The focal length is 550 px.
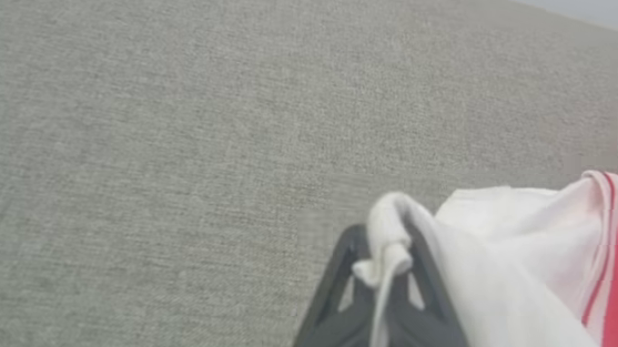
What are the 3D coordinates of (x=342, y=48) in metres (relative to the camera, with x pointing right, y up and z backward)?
(0.017, 0.064, -0.280)

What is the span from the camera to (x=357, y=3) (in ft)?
1.071

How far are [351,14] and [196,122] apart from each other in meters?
0.134

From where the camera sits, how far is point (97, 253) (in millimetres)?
173

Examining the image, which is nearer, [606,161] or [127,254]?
[127,254]

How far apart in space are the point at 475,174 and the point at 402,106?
0.049 metres

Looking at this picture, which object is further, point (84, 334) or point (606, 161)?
point (606, 161)

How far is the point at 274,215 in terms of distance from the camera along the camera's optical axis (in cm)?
19.2

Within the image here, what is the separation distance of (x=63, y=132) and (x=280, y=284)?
96 mm

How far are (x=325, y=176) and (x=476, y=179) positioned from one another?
64 millimetres

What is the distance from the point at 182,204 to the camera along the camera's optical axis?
190 millimetres

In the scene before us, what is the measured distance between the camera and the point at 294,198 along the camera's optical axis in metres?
0.198

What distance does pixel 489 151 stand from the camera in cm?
23.6

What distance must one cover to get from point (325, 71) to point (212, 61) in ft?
0.166

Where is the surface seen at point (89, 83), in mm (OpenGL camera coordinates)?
(-84, 35, -228)

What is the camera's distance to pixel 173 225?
183 mm

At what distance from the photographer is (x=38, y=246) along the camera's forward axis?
0.172 m

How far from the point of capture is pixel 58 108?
215mm

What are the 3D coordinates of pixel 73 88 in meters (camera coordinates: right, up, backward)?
(-0.088, 0.032, -0.224)

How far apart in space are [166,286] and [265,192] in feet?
0.160
